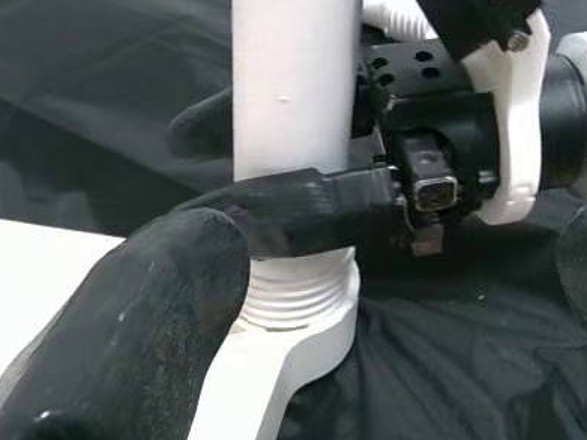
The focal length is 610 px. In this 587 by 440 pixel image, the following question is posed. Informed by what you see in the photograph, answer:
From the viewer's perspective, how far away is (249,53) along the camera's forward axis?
0.593ft

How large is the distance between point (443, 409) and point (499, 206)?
7.5cm

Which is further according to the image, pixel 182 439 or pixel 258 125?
pixel 258 125

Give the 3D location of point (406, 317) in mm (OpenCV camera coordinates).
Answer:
(45, 39, 241)

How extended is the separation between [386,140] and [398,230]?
29 mm

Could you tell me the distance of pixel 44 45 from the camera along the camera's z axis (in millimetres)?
397

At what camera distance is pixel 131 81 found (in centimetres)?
36.1

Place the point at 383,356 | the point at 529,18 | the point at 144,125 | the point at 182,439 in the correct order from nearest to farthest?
1. the point at 182,439
2. the point at 529,18
3. the point at 383,356
4. the point at 144,125

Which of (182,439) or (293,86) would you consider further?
(293,86)

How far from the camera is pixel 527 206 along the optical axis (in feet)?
0.62

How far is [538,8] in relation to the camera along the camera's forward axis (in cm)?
15.8

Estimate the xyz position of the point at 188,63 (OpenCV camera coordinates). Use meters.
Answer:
(-0.062, -0.094, 0.370)

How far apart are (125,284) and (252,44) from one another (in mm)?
122

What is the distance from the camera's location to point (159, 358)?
6.8 centimetres

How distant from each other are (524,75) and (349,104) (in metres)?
0.05

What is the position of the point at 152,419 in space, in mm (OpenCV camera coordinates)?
(-15, 21, 66)

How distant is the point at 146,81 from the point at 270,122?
19.5cm

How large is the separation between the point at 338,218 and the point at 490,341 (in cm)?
9.4

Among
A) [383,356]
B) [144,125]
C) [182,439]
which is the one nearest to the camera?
[182,439]

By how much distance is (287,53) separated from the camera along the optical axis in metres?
0.18

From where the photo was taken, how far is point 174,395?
0.07 meters

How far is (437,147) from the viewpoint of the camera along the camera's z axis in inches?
7.24

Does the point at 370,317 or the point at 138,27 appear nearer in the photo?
the point at 370,317
